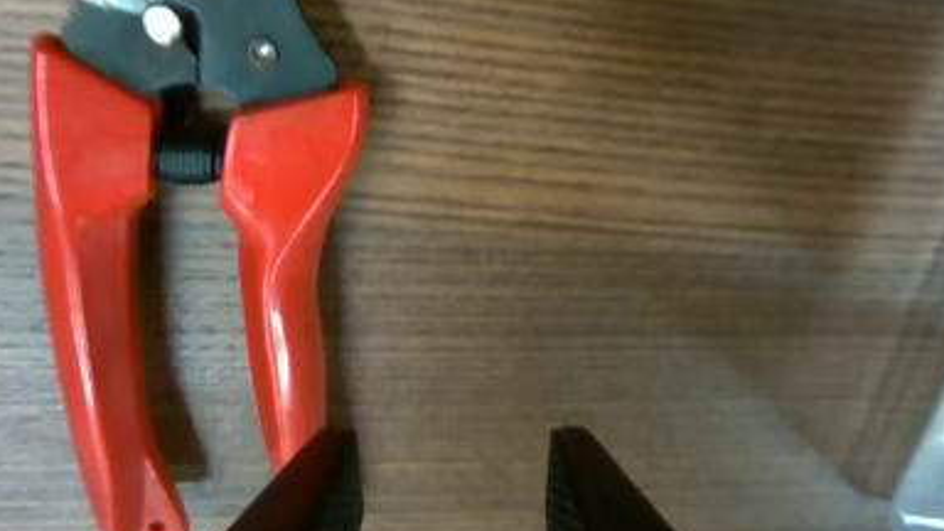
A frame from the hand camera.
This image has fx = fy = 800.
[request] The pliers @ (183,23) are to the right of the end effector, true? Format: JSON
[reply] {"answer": false}
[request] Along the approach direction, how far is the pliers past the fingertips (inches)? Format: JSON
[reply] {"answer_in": 1.8}
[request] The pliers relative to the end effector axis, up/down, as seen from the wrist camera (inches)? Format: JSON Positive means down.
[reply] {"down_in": -1.6}
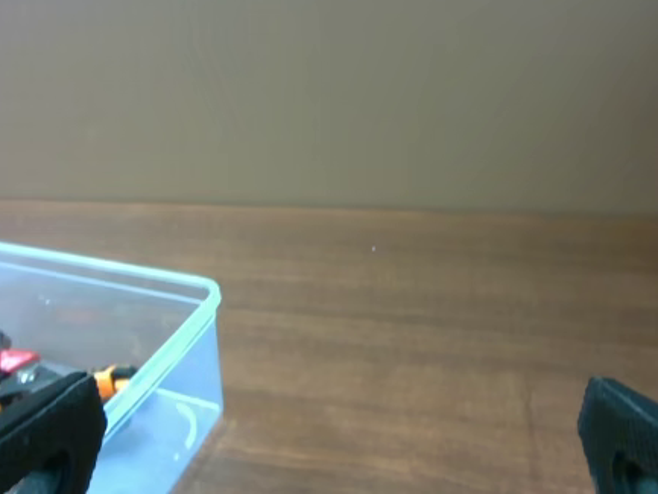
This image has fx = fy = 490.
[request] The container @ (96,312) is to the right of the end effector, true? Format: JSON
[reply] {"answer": false}
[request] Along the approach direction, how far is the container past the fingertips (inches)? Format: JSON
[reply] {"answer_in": 9.5}
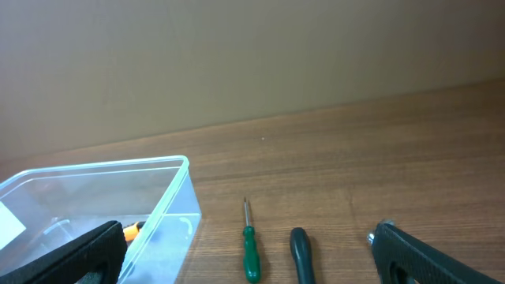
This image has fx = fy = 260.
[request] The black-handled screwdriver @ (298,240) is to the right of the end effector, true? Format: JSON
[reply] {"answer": true}
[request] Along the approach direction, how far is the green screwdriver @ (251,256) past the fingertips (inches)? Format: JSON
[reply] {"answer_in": 5.2}
